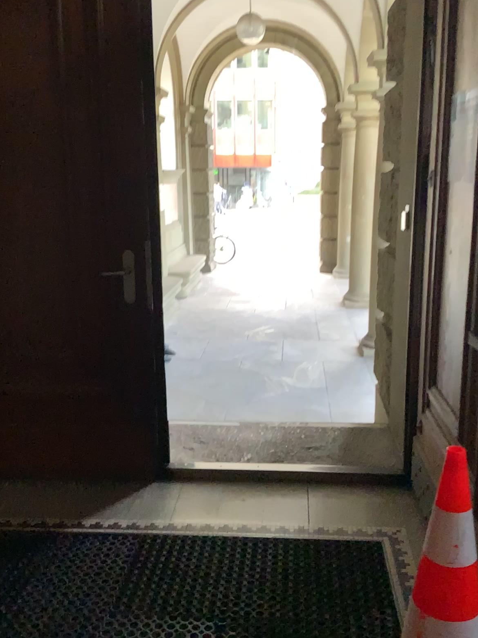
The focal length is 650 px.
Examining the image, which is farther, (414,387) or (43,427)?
(43,427)

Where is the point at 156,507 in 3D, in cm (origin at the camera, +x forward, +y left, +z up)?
(296, 37, -85)

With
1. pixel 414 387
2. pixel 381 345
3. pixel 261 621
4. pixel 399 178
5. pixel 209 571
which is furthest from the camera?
pixel 381 345

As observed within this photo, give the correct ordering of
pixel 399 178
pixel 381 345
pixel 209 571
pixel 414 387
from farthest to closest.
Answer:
pixel 381 345 → pixel 399 178 → pixel 414 387 → pixel 209 571

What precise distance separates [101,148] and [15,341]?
100cm

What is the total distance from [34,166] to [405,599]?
230cm

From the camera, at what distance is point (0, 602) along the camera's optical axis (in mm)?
2321

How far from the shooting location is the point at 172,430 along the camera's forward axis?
12.3 feet

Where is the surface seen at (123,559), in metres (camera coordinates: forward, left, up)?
(2.57, 0.45, -0.94)

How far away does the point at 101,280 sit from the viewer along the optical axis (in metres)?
3.03

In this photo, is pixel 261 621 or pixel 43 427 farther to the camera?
pixel 43 427

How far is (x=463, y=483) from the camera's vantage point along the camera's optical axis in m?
1.75

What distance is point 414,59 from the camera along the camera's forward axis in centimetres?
298

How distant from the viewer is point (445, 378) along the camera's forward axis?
2.35 m

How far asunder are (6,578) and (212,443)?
4.40 feet

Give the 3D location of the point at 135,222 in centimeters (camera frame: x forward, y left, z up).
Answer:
(293, 46, 43)

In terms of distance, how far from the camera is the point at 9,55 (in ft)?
9.35

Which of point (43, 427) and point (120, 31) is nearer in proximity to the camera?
point (120, 31)

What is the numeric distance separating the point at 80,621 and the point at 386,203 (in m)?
2.29

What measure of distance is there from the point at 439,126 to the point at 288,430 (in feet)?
6.57

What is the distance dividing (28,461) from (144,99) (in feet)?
5.95

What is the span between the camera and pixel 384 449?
337 cm

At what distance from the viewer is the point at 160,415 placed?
322cm
